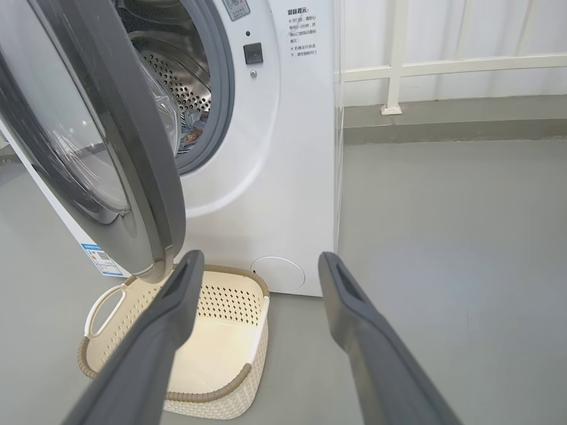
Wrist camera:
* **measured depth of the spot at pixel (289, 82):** 33.6 centimeters
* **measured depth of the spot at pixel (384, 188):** 85.5 centimeters
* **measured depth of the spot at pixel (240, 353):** 50.4 centimeters
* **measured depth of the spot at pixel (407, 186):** 85.0 centimeters
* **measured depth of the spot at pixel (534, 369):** 43.6 centimeters
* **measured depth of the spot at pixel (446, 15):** 93.7 centimeters
